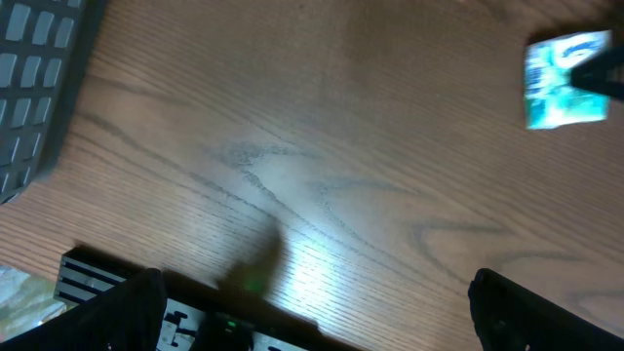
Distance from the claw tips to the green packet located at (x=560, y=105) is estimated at 31 cm.
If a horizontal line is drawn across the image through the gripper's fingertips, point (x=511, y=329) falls below it.
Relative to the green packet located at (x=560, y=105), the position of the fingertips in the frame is lower.
